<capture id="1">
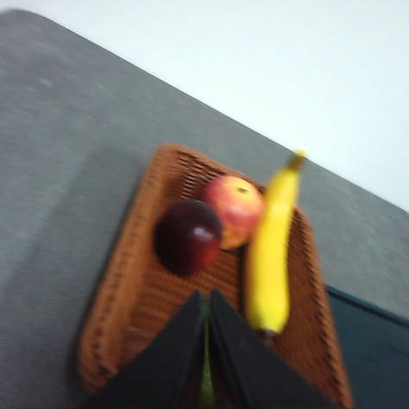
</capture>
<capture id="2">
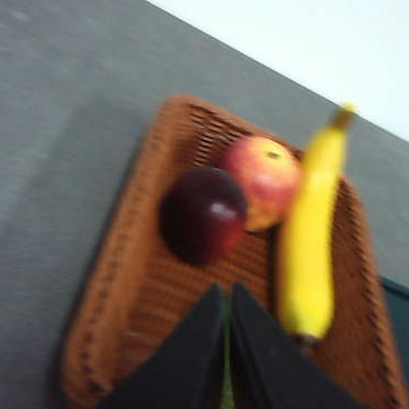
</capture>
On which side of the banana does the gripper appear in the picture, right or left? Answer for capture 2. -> left
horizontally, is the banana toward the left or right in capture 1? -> right
